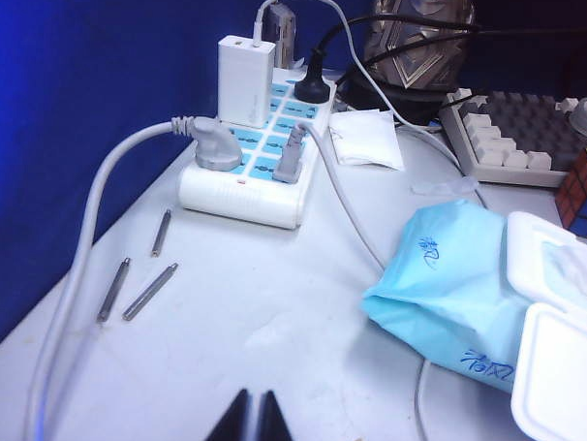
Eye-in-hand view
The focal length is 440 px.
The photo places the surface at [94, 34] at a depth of 26.0 centimetres.
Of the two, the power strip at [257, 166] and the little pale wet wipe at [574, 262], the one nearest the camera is the little pale wet wipe.
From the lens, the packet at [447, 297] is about 23.2 centimetres away.
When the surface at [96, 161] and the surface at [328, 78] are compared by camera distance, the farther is the surface at [328, 78].
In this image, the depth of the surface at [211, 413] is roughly 22.3 centimetres.
